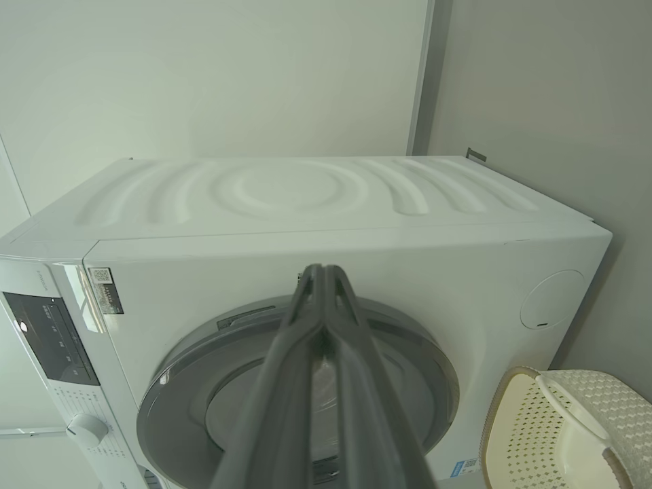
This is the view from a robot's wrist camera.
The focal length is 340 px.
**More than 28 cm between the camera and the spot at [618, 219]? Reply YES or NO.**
YES

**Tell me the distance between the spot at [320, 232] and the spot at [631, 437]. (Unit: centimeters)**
It comes to 41.6 cm.

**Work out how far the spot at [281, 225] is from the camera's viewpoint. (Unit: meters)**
0.422 m.

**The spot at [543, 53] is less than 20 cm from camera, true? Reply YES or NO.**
NO

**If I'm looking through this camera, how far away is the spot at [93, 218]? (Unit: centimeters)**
Looks like 41.9 cm.

